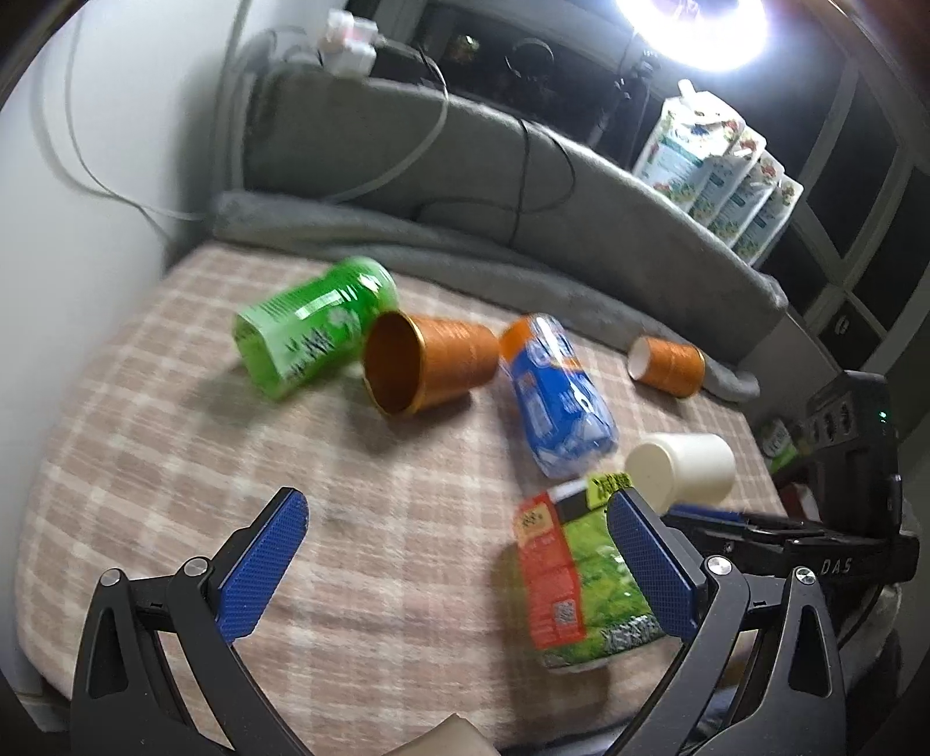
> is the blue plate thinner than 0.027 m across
No blue plate in view, so I can't say.
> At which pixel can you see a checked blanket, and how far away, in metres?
x=174, y=453, 0.16 m
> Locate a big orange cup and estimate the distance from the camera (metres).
x=428, y=369, 0.21 m
